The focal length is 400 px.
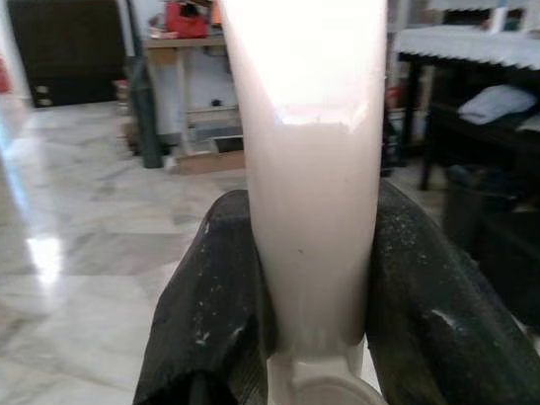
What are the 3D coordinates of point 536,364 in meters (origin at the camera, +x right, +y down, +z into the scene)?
(0.049, 0.029, 0.074)

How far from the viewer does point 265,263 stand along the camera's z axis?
0.216 ft

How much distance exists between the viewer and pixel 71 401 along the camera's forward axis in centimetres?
88.7

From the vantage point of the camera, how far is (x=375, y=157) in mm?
61

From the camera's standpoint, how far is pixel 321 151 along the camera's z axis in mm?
57

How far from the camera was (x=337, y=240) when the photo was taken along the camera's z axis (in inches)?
2.40

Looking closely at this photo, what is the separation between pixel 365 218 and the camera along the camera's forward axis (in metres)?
0.062

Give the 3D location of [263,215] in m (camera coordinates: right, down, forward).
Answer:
(-0.001, 0.002, 0.063)

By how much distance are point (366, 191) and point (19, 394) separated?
1.123 metres

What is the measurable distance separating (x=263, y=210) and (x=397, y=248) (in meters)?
0.022

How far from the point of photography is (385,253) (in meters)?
0.063

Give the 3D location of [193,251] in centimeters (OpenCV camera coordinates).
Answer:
(-1.3, 0.8, 6.8)

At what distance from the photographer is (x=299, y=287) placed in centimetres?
6.4

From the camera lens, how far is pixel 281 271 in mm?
64
